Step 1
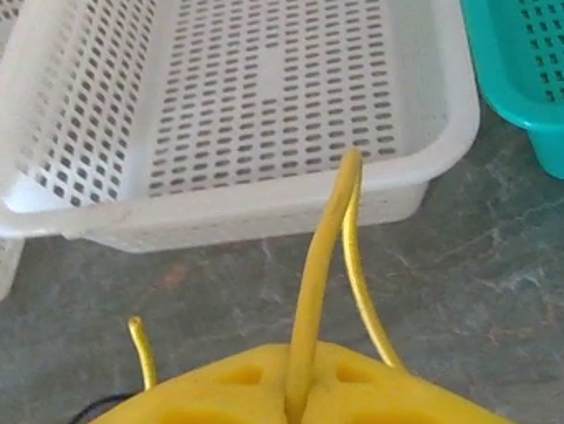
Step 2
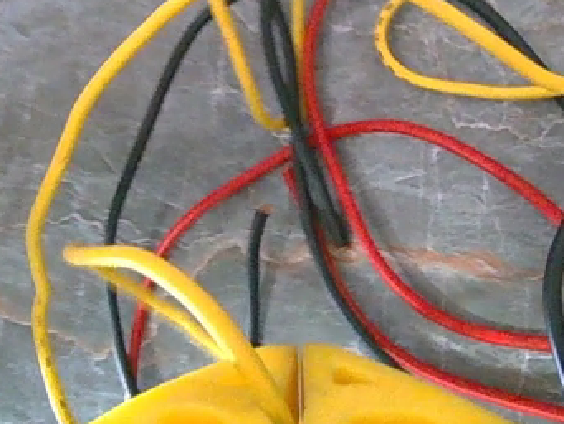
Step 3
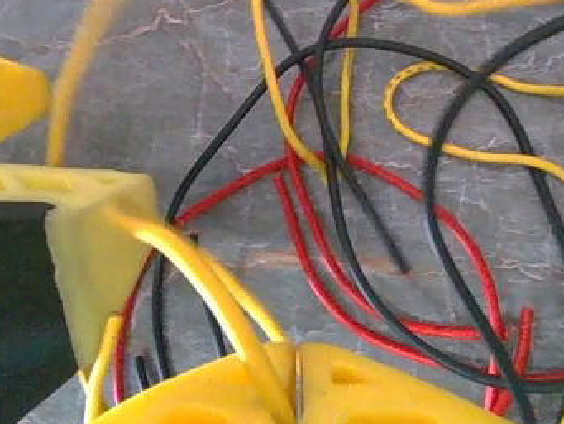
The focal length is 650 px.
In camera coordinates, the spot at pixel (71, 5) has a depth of 26.5 centimeters.
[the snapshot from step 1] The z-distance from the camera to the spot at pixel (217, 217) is 29.9 centimeters.
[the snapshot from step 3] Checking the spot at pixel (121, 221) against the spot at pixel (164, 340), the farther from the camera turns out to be the spot at pixel (164, 340).
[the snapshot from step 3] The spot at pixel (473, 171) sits 19.9 centimeters from the camera.
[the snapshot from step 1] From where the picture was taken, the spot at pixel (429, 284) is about 36.3 centimeters away.
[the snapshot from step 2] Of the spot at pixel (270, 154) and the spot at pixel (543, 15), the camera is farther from the spot at pixel (270, 154).
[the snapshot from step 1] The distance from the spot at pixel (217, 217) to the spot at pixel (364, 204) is 8.5 centimeters.
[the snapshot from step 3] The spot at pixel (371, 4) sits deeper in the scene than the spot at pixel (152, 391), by 13.8 centimeters.
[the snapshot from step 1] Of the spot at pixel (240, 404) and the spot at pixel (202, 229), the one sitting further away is the spot at pixel (202, 229).
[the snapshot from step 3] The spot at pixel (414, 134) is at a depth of 20.5 centimeters.
